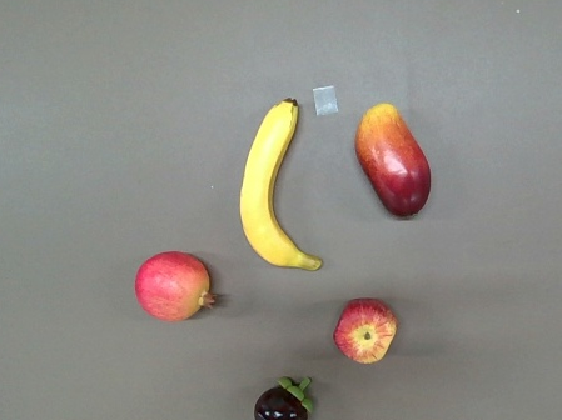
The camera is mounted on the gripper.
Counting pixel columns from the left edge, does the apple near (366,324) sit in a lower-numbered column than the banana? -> no
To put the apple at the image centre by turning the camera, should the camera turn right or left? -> right
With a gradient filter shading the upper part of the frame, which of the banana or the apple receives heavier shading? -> the banana
